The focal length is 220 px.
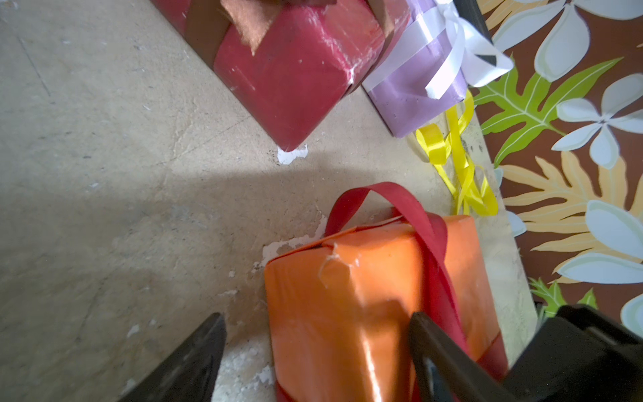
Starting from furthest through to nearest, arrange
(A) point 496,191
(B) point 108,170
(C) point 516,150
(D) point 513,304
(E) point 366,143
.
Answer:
(C) point 516,150, (A) point 496,191, (D) point 513,304, (E) point 366,143, (B) point 108,170

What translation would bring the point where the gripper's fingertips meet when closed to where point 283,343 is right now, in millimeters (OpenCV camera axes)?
(-19, 21, 23)

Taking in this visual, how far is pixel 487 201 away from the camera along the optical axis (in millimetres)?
413

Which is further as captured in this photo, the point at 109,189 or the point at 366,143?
the point at 366,143

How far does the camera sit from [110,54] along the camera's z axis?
11.6cm

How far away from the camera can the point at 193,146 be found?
0.430 feet

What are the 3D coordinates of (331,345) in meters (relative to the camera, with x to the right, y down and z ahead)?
(0.004, 0.054, 0.089)

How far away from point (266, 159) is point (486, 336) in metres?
0.18

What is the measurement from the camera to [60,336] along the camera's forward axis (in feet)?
0.28

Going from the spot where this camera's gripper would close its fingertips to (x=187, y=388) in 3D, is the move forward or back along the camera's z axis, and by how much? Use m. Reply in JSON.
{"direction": "back", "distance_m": 0.025}

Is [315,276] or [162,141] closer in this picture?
[315,276]

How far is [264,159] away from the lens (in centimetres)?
15.8

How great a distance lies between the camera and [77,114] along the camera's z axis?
0.10 metres

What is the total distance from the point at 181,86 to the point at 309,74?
7.9cm

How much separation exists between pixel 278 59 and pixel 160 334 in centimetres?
13.8

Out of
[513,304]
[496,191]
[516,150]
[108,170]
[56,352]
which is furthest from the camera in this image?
[516,150]

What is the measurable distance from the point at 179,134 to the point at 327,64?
3.54 inches

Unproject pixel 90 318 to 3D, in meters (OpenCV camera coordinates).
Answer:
(-0.095, 0.046, 0.093)

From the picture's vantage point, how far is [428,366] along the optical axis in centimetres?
8.2

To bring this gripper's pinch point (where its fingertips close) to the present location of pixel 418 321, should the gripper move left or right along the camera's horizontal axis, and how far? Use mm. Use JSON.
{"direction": "right", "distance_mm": 38}

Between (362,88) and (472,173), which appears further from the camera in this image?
(472,173)

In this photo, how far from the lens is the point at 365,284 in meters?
0.08

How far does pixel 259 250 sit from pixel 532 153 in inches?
25.80

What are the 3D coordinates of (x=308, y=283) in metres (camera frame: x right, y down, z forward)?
(-0.005, 0.035, 0.098)

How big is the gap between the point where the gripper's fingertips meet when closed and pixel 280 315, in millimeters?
32

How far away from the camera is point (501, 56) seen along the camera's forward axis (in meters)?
0.21

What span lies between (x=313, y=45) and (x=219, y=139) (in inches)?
3.03
